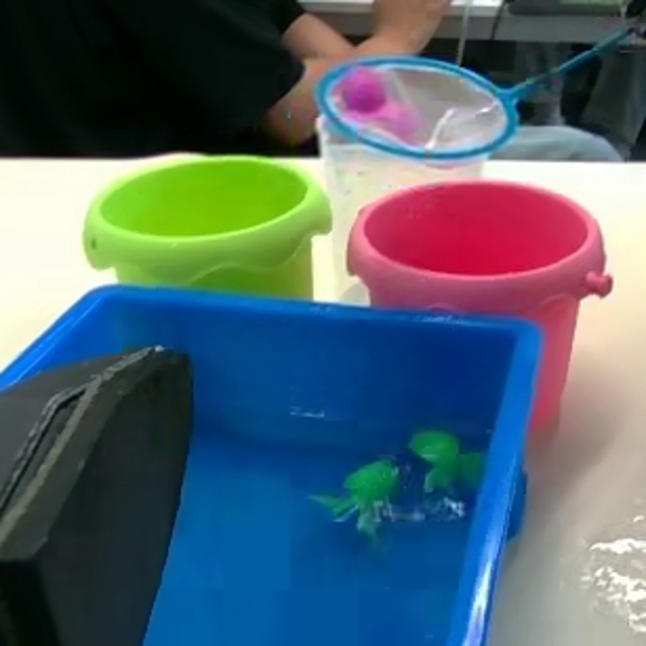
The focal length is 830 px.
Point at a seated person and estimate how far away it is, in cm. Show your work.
Pixel: (217, 24)
Edges: (17, 35), (432, 35)
Apparent span = 432 - 17 = 415 px
Real span: about 48.2 cm
Depth = focal length * real span / apparent span = 830 * 48.2 / 415 = 96.4 cm
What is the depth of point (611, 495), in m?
0.362
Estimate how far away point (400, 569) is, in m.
0.314
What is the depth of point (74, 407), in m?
0.071
